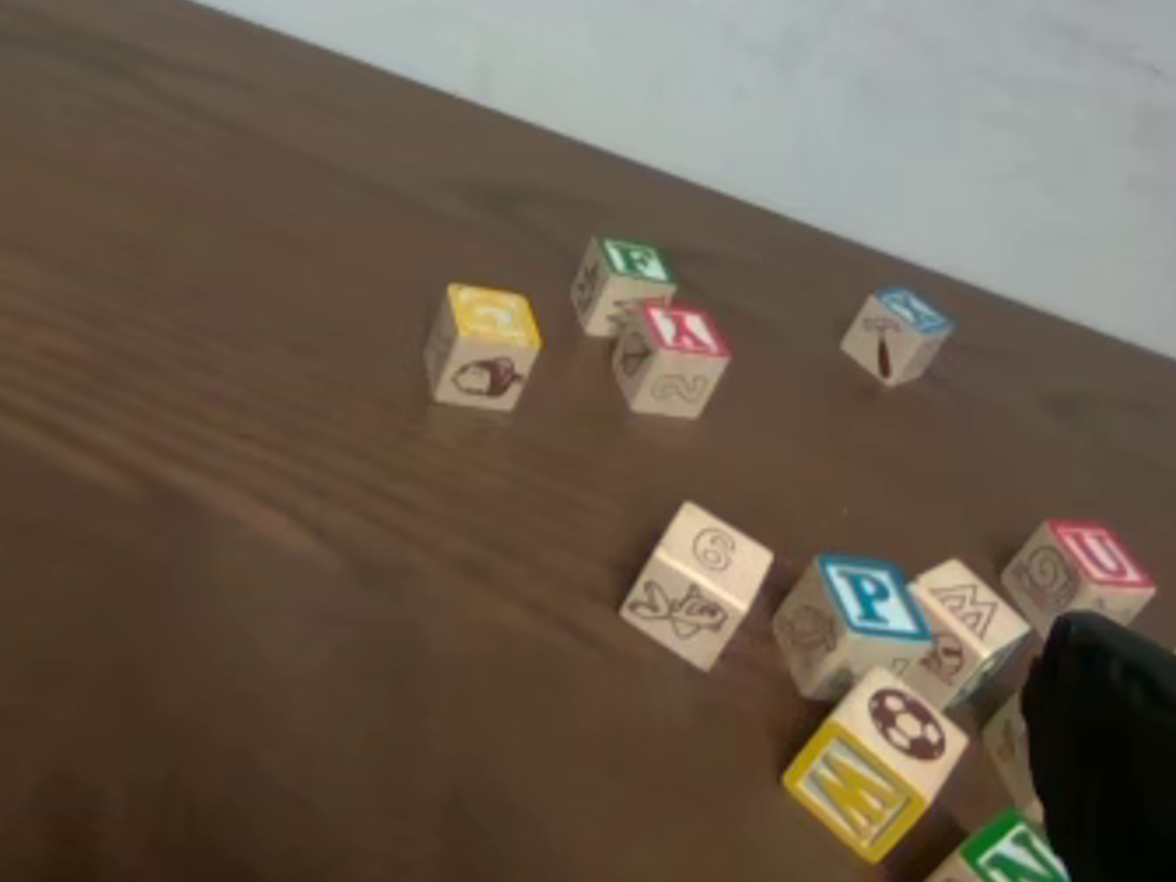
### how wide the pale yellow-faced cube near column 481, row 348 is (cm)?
Something like 3.6 centimetres.

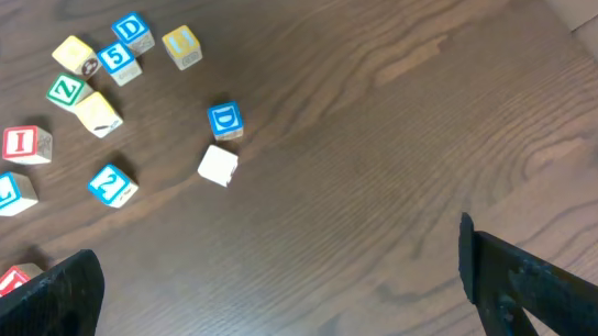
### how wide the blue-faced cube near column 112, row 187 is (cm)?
Something like 3.8 centimetres.

